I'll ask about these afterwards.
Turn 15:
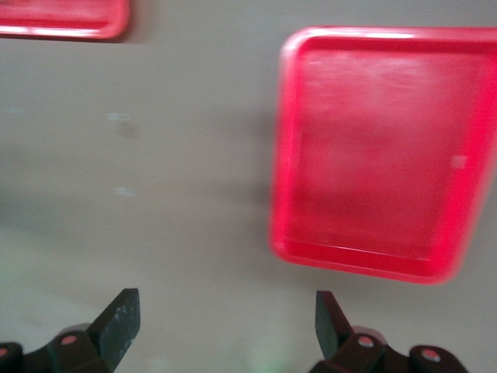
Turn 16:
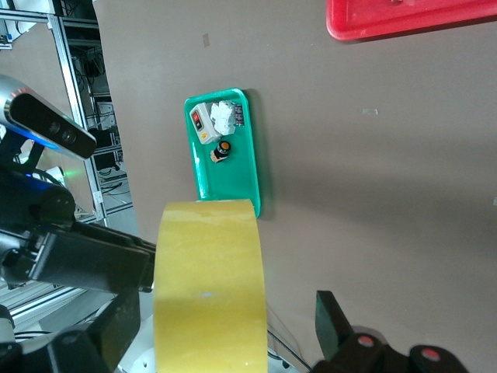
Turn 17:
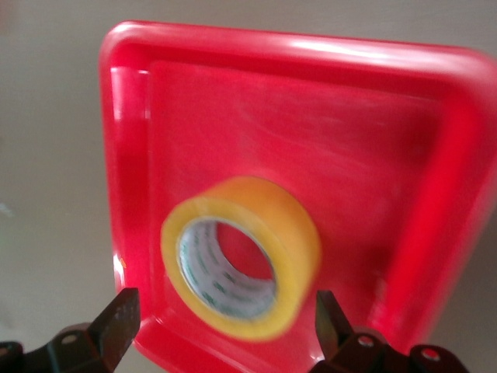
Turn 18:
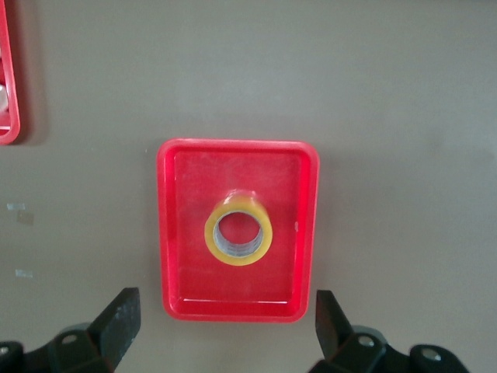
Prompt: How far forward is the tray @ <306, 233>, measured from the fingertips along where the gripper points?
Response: 35.7 cm

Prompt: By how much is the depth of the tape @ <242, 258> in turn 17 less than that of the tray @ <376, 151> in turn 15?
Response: 15.0 cm

